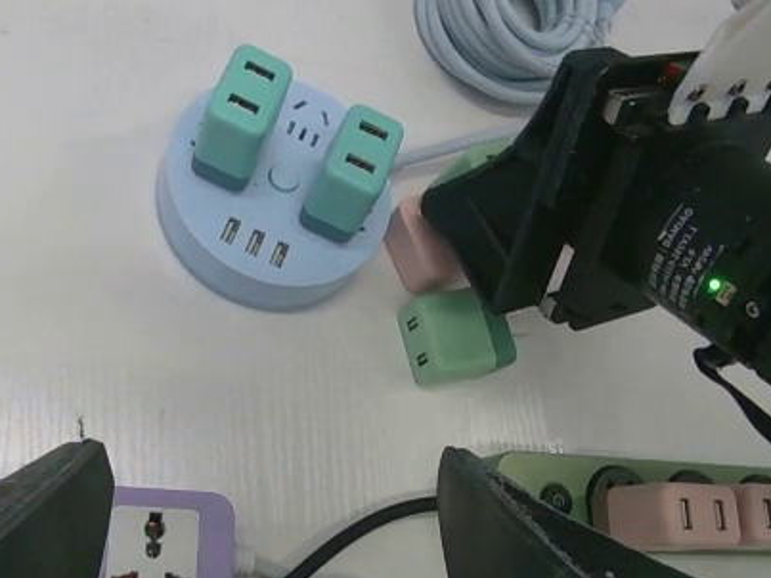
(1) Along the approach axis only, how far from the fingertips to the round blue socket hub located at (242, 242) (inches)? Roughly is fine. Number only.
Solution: 7
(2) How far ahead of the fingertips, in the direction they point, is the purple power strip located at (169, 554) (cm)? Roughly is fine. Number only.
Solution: 4
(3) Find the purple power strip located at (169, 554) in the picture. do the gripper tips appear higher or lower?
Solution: higher
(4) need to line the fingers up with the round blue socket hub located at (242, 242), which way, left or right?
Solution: left
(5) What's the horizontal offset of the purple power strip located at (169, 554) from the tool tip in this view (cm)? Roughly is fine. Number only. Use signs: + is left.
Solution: 4
